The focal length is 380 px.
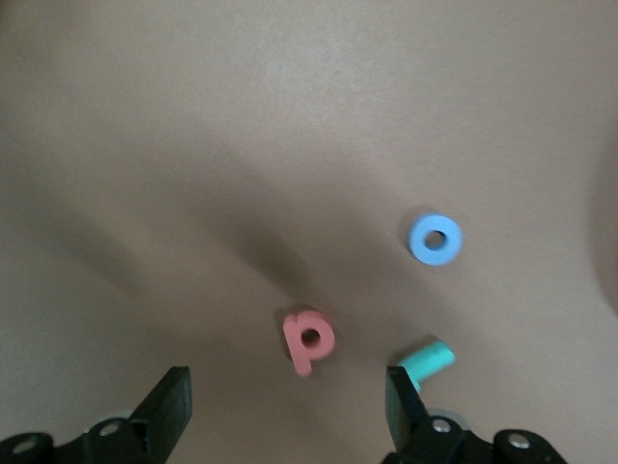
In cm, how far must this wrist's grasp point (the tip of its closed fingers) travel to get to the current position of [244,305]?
5.1

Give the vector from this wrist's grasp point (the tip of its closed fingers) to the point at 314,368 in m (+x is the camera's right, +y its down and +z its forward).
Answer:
(0.012, 0.012, 0.045)

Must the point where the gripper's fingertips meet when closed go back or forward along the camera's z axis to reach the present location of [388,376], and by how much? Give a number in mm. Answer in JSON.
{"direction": "back", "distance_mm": 22}

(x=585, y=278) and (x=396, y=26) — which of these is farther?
(x=585, y=278)

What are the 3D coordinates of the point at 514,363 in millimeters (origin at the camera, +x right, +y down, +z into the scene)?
(112, 71, 206)

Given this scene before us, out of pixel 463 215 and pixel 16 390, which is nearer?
pixel 463 215

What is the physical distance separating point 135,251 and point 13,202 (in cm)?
6.6

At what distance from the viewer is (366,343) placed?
20.4 centimetres

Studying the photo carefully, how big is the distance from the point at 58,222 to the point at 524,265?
242mm

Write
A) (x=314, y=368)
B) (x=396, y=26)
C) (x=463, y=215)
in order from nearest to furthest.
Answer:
(x=396, y=26) < (x=463, y=215) < (x=314, y=368)

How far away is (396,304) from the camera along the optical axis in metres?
0.20

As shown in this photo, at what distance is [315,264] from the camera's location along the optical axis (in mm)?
194

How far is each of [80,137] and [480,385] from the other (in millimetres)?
248

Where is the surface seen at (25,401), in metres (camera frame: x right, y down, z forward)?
(-0.167, 0.096, 0.217)

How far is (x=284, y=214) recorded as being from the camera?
18.8 centimetres

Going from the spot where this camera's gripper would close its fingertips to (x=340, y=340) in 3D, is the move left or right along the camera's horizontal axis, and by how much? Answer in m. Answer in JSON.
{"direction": "right", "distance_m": 0.026}

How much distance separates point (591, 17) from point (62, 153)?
25.3cm

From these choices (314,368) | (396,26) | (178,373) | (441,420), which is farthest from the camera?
(314,368)

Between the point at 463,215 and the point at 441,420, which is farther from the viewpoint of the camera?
the point at 463,215

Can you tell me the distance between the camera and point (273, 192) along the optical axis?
186mm

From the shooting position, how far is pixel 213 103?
176 mm

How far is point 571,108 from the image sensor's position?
17.4 centimetres

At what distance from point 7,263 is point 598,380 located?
32.9cm

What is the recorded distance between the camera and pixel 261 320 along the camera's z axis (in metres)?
0.20

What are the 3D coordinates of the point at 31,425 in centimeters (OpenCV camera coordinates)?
(-16.6, 11.2, 22.0)

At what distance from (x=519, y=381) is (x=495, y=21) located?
0.609 feet

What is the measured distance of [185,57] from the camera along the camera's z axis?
0.561 ft
